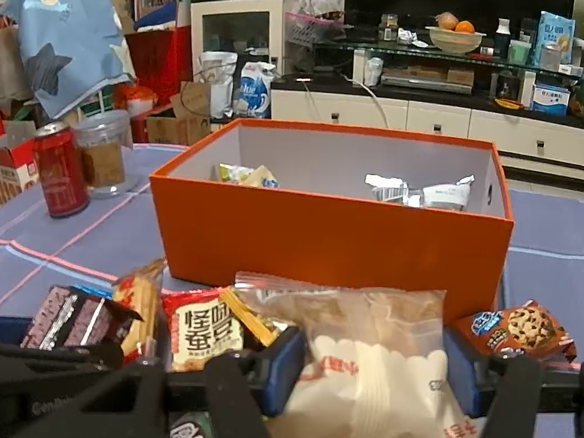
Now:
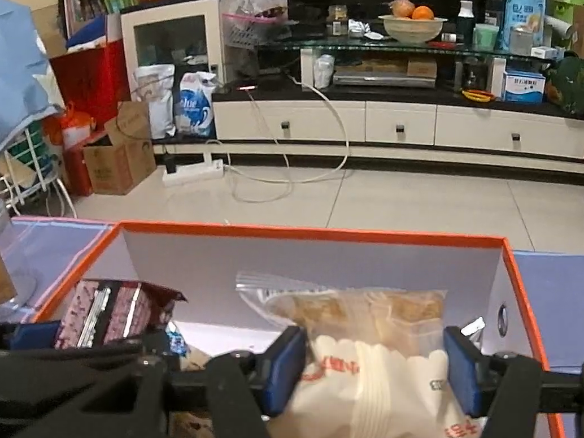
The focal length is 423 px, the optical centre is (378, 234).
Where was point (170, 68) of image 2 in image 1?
[233, 56]
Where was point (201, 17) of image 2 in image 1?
[266, 13]
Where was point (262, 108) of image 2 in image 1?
[316, 99]
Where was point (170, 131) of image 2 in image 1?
[228, 113]
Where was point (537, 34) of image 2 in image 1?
[565, 53]
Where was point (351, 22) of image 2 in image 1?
[401, 31]
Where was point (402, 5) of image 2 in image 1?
[447, 19]
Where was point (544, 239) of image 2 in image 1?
hidden
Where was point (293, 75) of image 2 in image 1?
[346, 73]
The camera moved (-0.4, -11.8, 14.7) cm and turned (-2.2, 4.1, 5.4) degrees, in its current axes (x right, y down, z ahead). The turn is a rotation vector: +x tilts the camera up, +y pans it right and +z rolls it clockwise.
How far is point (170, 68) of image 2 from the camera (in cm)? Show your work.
Same point in image 1: (233, 56)
Lens distortion: too large to triangulate
Estimated depth ≈ 142.1 cm
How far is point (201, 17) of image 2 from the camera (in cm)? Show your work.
Same point in image 1: (266, 13)
Lens distortion: too large to triangulate
Estimated depth ≈ 136.5 cm
